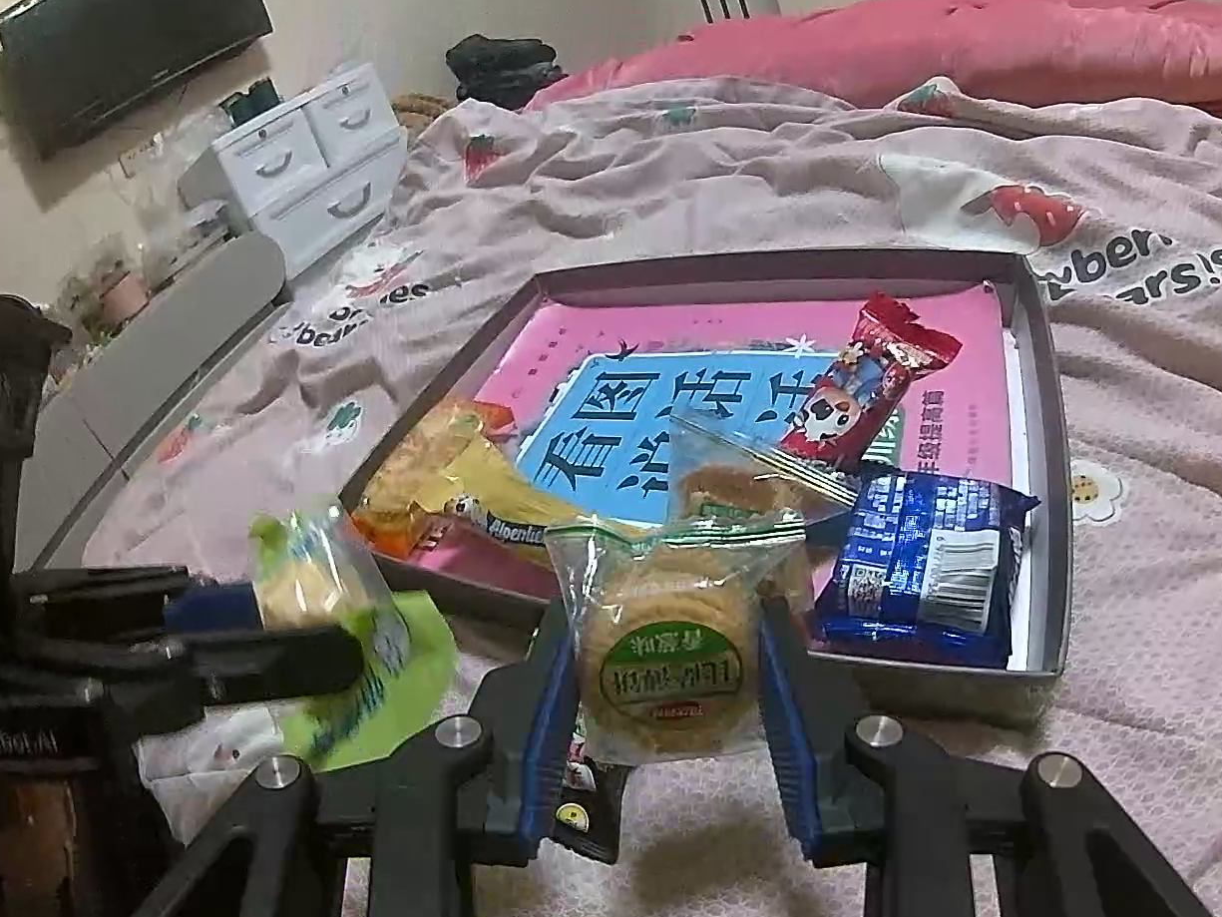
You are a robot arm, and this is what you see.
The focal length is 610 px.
Compared to the red candy wrapper, does the green label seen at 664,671 lie to the left or the right in this wrist-camera image?
left
Toward the green label, does the shallow grey rectangular cardboard tray seen at 775,273 need to move up or down in the image?
down
In the image, does the green label appear up or down from the red candy wrapper?
down
Does moving the red candy wrapper to where the shallow grey rectangular cardboard tray seen at 775,273 is mean moving it farther from the camera or closer to the camera?
farther
Which is it for the green label to reach the shallow grey rectangular cardboard tray seen at 775,273: farther from the camera, or closer to it?
farther
Looking at this image, is the green label too wide for a gripper whose fingers open to 0.5 inches? Yes or no?
yes
